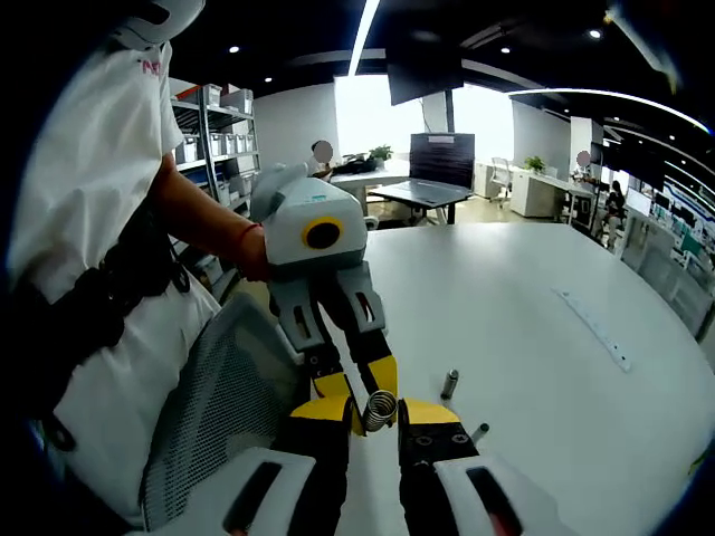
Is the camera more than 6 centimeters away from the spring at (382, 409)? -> Yes.
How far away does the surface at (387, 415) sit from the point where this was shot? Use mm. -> About 121 millimeters.
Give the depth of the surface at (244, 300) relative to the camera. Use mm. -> About 299 millimeters.
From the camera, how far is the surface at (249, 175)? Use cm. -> About 256.0 centimeters.
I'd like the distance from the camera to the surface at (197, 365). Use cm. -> About 20.6 centimeters.
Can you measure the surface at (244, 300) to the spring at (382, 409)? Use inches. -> About 10.1 inches.
